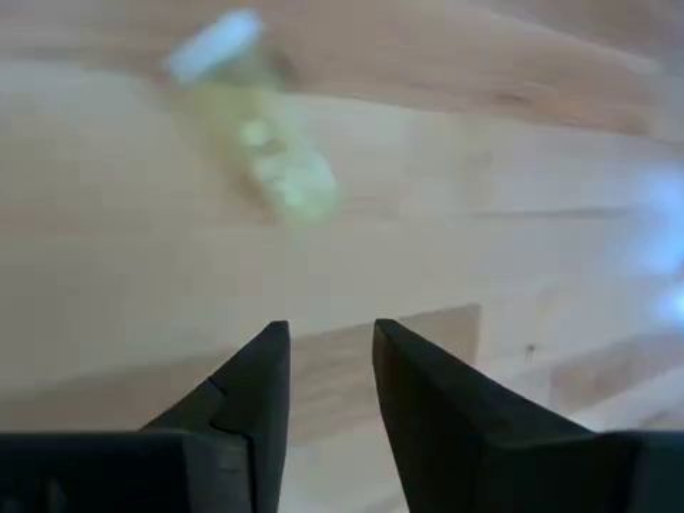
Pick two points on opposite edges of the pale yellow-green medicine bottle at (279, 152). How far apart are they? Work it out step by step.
Real span ≈ 7.5 cm
Edge pixels: (204, 29), (321, 220)
Span in the image = √((321 − 204)² + (220 − 29)²) = 224 px
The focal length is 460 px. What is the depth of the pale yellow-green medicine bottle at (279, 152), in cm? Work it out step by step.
Depth = focal length × real span ÷ span in the image = 460 × 7.5 ÷ 224 = 15.4 cm
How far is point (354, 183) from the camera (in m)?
0.18
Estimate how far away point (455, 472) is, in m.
0.07
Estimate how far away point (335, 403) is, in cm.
19.0
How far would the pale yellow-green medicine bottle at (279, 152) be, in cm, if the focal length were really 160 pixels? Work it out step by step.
Depth = focal length × real span ÷ span in the image = 160 × 7.5 ÷ 224 = 5.4 cm
